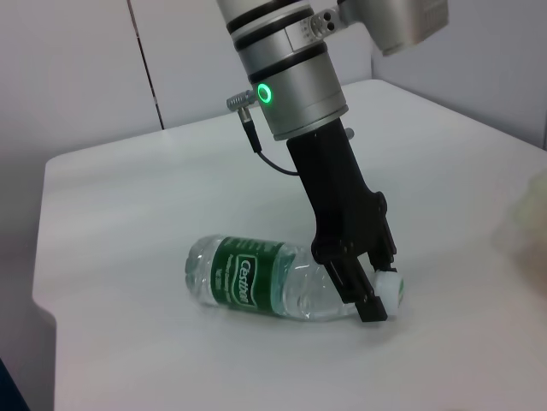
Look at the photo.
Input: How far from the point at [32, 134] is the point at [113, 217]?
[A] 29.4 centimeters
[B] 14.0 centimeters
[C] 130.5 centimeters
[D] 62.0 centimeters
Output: A
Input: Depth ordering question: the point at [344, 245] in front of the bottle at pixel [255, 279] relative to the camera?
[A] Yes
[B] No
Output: A
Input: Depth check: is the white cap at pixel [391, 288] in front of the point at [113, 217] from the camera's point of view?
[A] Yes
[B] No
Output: A
